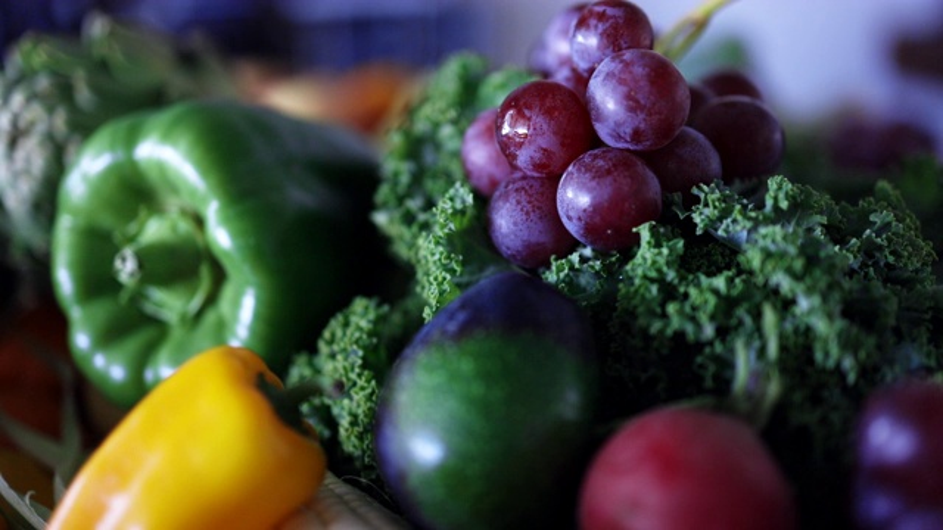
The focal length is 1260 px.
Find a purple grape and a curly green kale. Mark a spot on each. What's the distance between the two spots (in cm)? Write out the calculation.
Purple grape: pixel (607, 198), depth ≈ 25.6 cm
Curly green kale: pixel (419, 245), depth ≈ 30.6 cm
Difference across the image ≈ 4.1 cm
Depth difference = 30.6 - 25.6 = 5.0 cm
Straight-line distance = sqrt(difference across the image^2 + depth difference^2) = sqrt(4.1^2 + 5.0^2) = 6.5 cm
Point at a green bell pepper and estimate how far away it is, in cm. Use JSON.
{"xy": [205, 237], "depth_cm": 33.5}
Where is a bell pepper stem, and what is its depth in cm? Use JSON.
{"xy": [167, 265], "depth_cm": 33.2}
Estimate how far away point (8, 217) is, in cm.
39.6
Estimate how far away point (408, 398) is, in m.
0.242
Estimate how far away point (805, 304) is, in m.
0.236
